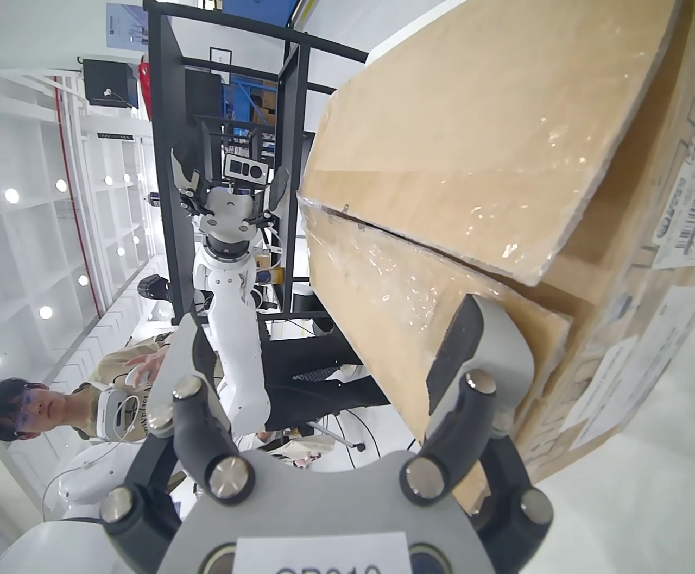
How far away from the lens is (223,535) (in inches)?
1.95

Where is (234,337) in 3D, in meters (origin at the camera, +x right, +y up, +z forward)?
(-0.190, -0.095, 0.485)

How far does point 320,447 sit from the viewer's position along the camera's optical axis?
4.259 feet

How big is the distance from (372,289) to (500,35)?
15.7cm

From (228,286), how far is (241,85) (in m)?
3.397

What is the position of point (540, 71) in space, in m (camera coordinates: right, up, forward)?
(0.068, 0.072, 0.077)

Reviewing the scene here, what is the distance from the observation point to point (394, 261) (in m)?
0.169

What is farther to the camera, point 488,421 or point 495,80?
point 495,80

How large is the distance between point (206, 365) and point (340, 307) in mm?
186

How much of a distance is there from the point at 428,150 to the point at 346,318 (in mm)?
172

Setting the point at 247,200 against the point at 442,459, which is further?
the point at 247,200

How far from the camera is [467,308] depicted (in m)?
0.092

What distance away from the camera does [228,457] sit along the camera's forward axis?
0.063m

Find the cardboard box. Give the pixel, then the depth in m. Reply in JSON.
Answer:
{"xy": [462, 137], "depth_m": 0.106}

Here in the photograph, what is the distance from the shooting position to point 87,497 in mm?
363

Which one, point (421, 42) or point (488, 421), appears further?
point (421, 42)

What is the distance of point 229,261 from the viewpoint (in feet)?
1.361

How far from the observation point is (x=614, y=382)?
0.375ft
